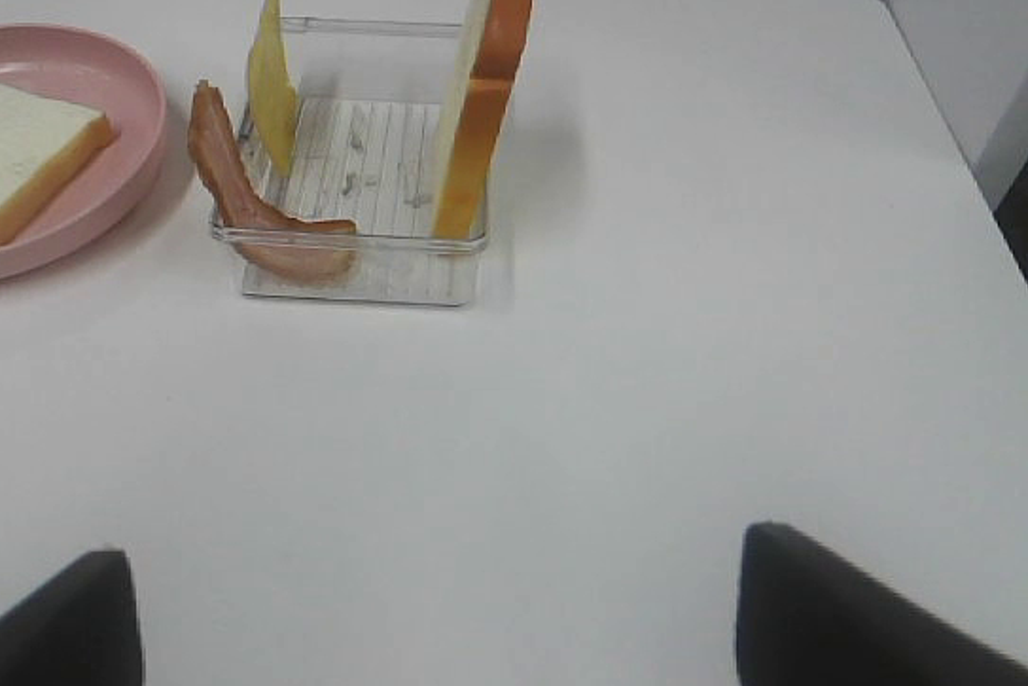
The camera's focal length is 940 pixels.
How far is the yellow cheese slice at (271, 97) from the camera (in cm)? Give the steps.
Actual size ≈ 8.6 cm
Endpoints: (261, 10), (281, 172)
Size in the image = √((281 - 261)² + (172 - 10)²) = 163 px
Depth = focal length × actual size / size in the image = 940 × 8.6 / 163 = 49.6 cm
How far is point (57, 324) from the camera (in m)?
0.471
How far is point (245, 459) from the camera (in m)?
0.420
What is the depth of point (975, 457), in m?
0.426
